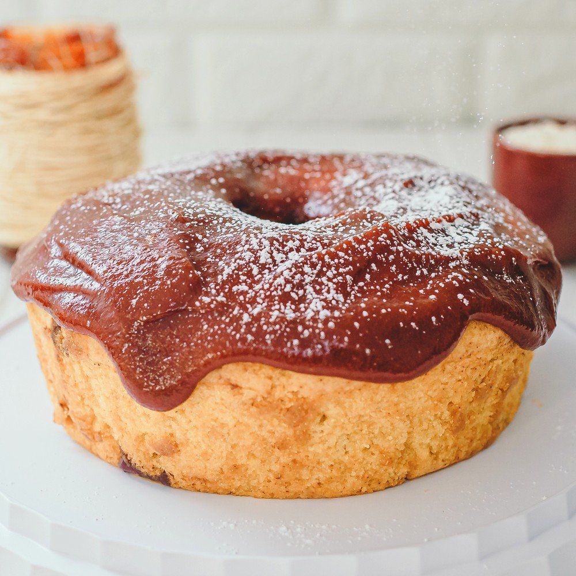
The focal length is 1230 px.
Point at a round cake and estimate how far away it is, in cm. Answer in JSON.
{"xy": [286, 321], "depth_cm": 44.8}
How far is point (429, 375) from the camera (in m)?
0.465
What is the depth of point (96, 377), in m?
0.483
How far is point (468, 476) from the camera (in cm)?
47.7
